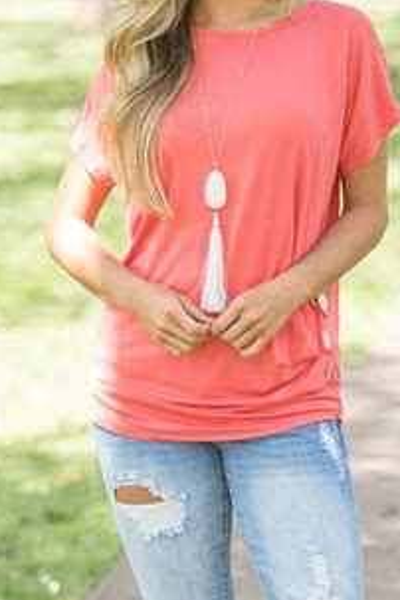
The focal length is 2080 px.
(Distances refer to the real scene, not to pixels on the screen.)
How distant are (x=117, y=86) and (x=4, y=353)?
5.81 metres

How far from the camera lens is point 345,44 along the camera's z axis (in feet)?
11.5

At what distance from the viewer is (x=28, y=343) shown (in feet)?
30.8

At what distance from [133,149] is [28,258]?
7959mm

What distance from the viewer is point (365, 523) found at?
6627 millimetres

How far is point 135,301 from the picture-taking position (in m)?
3.48

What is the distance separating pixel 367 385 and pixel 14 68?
13.1 meters

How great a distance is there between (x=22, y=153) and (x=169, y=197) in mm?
11760

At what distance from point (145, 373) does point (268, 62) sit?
0.56 meters

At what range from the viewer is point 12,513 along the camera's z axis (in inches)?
270

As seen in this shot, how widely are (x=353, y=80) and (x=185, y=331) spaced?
53cm

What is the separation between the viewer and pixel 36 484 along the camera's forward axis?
7263 mm

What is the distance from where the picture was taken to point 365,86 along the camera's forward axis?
3.53 metres

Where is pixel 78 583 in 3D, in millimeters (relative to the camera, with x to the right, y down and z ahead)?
(-361, 838, 6136)

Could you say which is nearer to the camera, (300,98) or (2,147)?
(300,98)

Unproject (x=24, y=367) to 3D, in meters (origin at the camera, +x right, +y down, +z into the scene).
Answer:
(-0.76, 0.29, 8.97)

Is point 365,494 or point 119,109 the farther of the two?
point 365,494

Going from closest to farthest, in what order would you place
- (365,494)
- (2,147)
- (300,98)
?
(300,98) < (365,494) < (2,147)

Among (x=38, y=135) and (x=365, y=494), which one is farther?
(x=38, y=135)

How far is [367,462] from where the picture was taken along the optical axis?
734 cm

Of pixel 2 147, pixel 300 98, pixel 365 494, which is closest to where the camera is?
pixel 300 98

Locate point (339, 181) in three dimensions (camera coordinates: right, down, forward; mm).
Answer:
(250, -212, 3734)

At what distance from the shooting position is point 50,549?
6.44m
